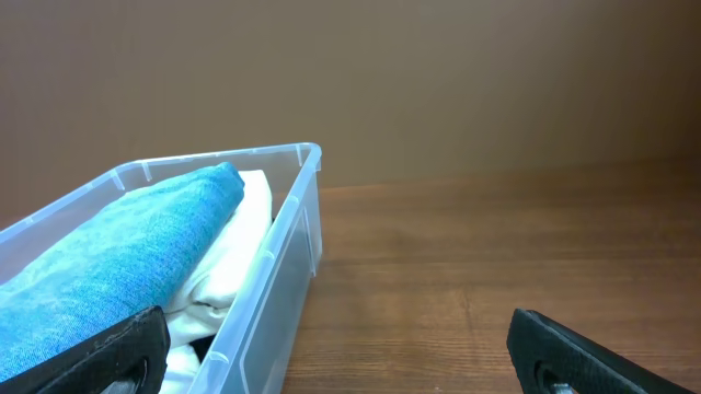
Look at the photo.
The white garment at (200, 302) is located 18 cm from the end effector's fingertips.
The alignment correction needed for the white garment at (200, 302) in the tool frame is 10 cm left and 10 cm down.
